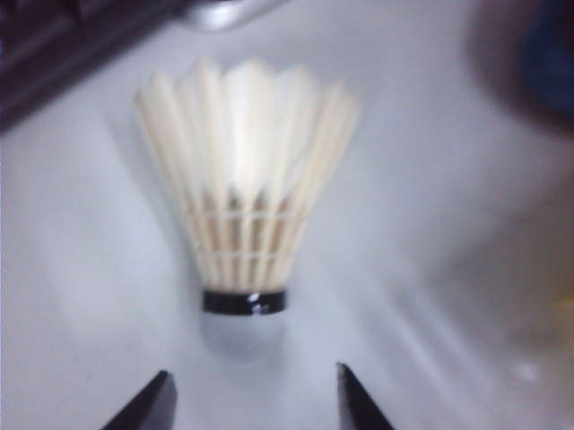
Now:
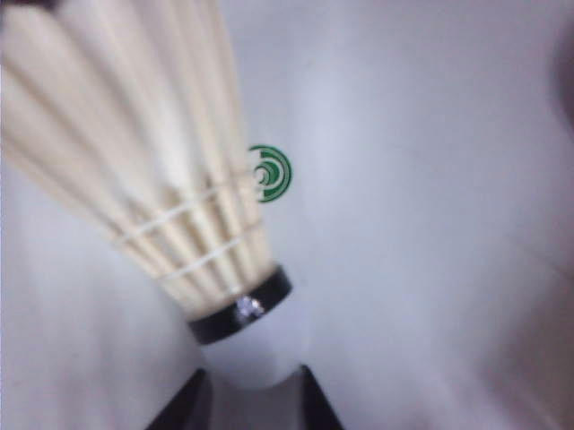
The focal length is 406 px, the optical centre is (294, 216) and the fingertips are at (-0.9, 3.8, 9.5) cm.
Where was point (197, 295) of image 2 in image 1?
[217, 276]
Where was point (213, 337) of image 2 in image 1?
[215, 310]
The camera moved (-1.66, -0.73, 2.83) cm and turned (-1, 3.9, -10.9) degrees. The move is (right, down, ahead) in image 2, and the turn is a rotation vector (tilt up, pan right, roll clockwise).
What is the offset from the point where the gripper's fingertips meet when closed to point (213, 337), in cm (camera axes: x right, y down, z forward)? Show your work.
Same point in image 1: (215, 310)
Lens distortion: small
Corrected for the turn = (215, 310) rotated by (1, -3.9, 10.9) degrees = (170, 285)
Shift in y = 285 - 337 = -52 px
Pixels from centre = 285 - 216 = 69 px
Depth = (focal length * move down - pixels from centre * move ahead) / shift = (406 * (-0.73) - 69 * 2.83) / (-52) = (-296.38 - 195.27) / (-52) = -491.65 / (-52) = 9.5 cm
Right of the camera = (x - centre x) * depth / focal length = (213 - 294) * 9.5 / 406 = -1.9 cm
Down from the camera = (y - centre y) * depth / focal length = (337 - 216) * 9.5 / 406 = 2.8 cm
From the fingertips = (right, down, depth) - fingertips = (-1.9, 2.8, 9.5) - (-0.9, 3.8, 9.5) = (-1.0, -1.0, 0.0) cm
Between the fingers? yes
